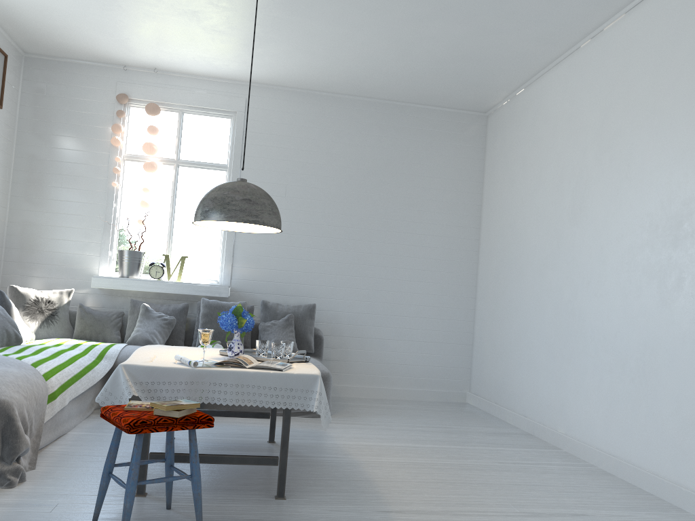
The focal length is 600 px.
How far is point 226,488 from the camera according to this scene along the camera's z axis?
3544 mm

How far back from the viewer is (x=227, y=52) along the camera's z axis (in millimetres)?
6369

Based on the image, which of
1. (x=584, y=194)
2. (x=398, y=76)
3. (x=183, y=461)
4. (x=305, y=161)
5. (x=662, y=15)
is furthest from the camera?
(x=305, y=161)

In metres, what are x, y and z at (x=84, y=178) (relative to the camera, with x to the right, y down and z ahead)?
(-3.01, -1.07, 6.89)

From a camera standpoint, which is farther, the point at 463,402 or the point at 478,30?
the point at 463,402

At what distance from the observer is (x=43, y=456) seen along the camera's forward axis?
3908mm

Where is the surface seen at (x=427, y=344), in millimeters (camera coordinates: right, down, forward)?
(992, 907, 7485)

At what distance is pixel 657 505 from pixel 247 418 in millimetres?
3367

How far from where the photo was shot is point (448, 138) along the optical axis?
763 cm

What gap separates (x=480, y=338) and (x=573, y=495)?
3.49m

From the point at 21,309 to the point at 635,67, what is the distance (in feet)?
19.7

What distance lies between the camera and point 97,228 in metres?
6.90

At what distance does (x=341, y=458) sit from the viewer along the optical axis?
4.41m

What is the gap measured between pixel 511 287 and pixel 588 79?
228 cm

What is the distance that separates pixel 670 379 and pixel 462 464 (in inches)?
61.3

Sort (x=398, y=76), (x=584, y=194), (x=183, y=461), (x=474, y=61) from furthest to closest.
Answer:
(x=398, y=76) → (x=474, y=61) → (x=584, y=194) → (x=183, y=461)

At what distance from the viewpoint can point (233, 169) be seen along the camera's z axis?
7159 mm

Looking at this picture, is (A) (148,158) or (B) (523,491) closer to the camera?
(B) (523,491)

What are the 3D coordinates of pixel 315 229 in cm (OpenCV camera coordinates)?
(-38, -51, 731)

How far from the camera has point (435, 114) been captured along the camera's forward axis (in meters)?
7.62

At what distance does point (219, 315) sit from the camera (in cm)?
404

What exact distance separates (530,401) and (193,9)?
193 inches

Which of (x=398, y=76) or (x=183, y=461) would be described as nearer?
(x=183, y=461)
